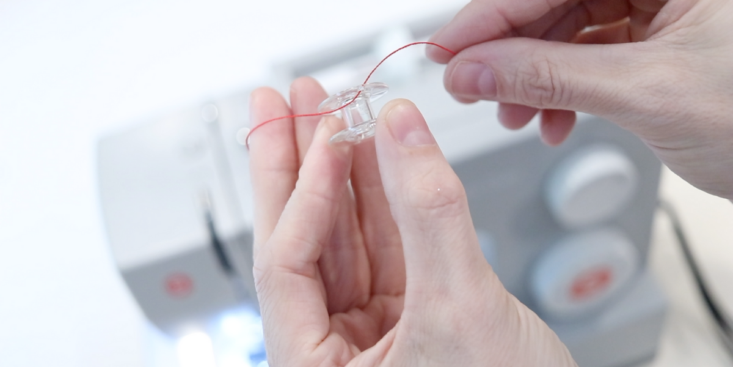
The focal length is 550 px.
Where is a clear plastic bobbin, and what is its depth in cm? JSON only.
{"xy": [355, 111], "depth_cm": 15.6}
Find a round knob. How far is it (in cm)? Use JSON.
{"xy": [583, 272], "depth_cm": 22.6}
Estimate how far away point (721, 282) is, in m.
0.275
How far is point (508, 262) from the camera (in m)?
0.228
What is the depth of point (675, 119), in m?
0.146
